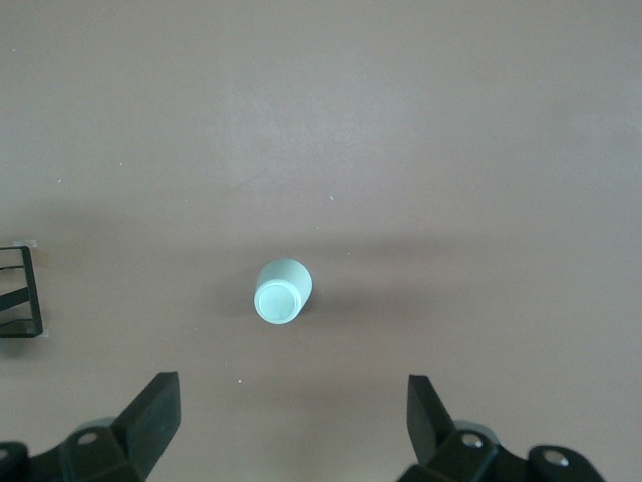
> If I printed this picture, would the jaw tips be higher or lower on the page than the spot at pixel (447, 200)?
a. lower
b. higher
a. lower
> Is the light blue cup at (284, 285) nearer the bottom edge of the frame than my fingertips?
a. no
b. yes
a. no
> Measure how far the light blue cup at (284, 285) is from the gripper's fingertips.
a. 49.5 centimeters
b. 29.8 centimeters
b. 29.8 centimeters
